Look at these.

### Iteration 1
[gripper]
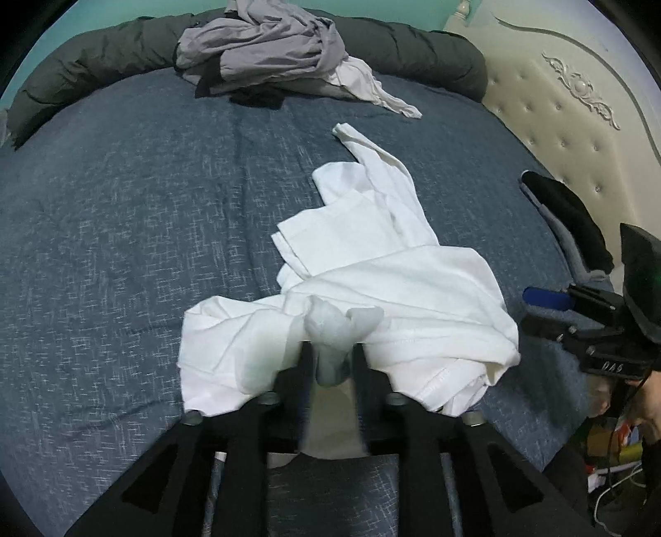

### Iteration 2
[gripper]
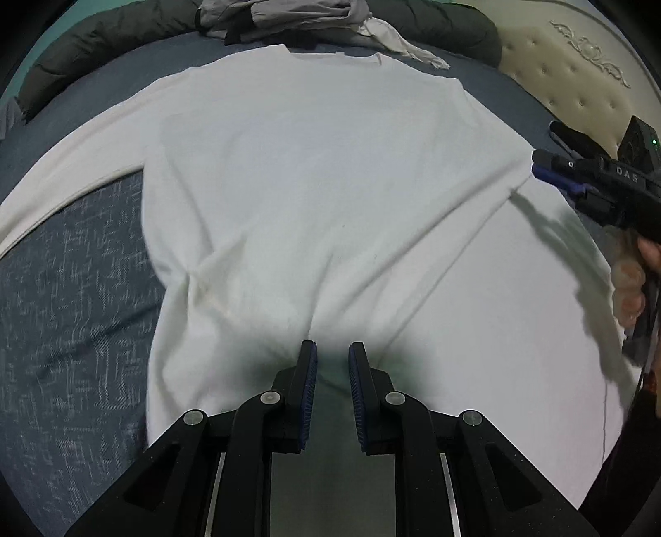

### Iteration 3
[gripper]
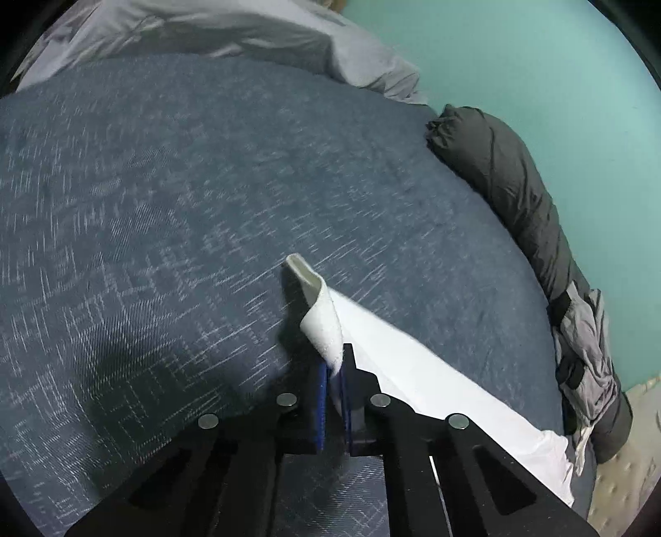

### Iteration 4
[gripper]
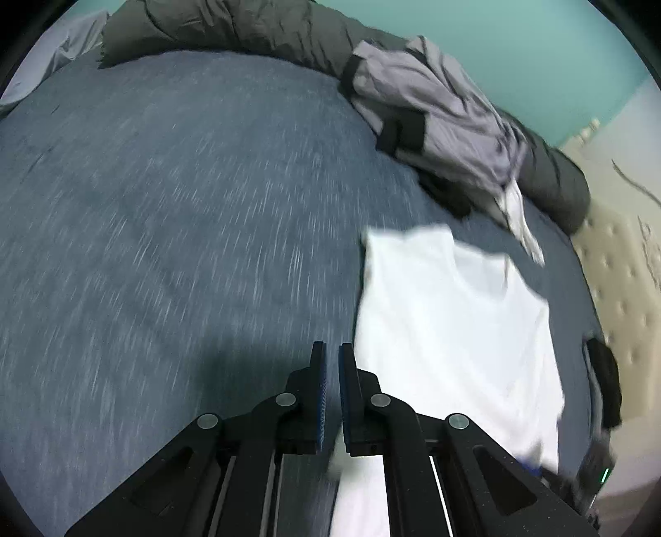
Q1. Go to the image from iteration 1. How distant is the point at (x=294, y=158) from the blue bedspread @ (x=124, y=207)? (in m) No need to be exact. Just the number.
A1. 0.24

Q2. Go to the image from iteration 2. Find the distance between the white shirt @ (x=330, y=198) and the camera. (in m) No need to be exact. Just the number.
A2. 0.15

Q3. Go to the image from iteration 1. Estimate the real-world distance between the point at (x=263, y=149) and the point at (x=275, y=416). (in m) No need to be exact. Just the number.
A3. 0.34

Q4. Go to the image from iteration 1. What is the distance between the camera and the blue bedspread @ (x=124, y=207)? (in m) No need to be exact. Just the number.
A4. 0.23

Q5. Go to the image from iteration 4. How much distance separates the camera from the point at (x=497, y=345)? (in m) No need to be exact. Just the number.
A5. 0.29

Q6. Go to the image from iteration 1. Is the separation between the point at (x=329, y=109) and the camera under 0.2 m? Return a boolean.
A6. false

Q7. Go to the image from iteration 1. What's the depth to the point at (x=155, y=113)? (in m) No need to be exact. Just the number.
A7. 0.30

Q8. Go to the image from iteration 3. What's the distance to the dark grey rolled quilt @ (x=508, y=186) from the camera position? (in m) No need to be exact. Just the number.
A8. 0.51

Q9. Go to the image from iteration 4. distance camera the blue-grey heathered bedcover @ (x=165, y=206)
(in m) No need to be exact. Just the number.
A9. 0.19

